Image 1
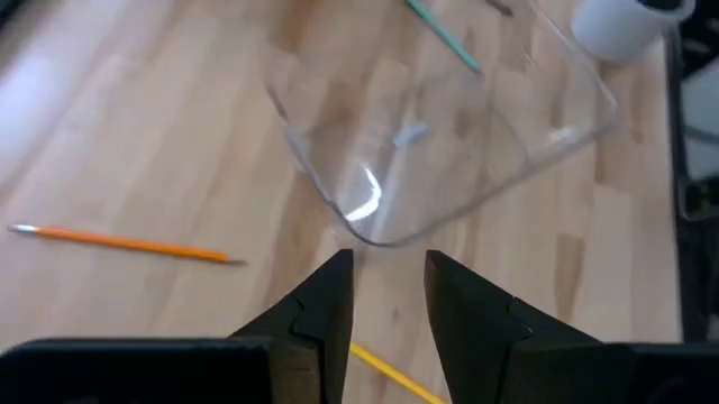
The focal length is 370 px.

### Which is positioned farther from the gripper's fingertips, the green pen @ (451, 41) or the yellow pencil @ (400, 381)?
green pen

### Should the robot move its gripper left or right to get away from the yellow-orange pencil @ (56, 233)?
right

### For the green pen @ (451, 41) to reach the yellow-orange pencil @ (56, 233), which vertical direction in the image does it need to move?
down

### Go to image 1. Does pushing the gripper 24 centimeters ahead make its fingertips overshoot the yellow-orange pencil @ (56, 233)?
yes

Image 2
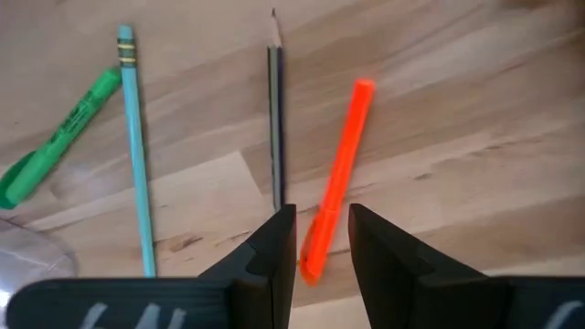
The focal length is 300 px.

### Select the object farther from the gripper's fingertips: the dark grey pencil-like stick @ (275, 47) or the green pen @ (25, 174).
green pen

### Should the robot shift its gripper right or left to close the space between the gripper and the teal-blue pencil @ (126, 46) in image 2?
left

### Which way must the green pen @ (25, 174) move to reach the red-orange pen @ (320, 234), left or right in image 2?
right

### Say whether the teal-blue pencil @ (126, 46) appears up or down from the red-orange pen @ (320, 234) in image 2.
up

